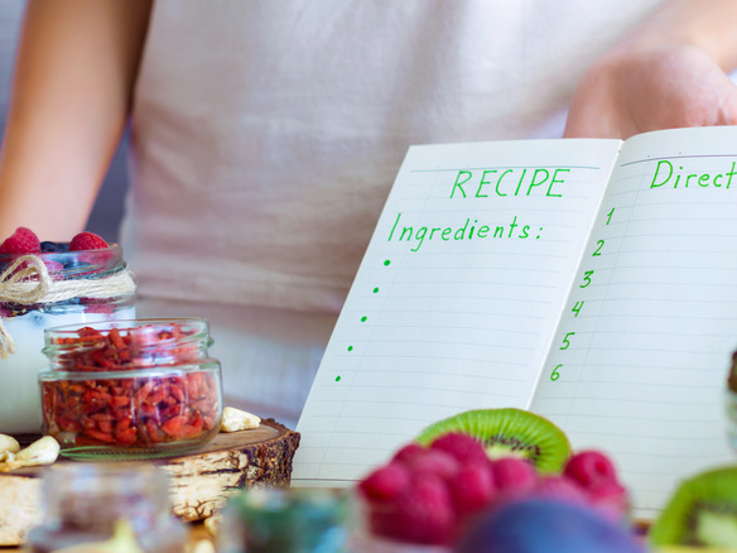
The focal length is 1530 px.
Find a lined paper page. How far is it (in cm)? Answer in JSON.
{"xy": [452, 297], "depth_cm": 66.6}
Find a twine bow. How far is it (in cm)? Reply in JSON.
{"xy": [3, 292], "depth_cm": 65.8}
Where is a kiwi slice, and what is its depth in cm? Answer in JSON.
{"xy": [507, 436], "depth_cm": 57.8}
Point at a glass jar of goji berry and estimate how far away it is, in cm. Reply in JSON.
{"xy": [130, 388], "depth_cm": 60.6}
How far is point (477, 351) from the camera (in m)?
0.65
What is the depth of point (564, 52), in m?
0.80
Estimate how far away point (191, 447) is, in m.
0.62
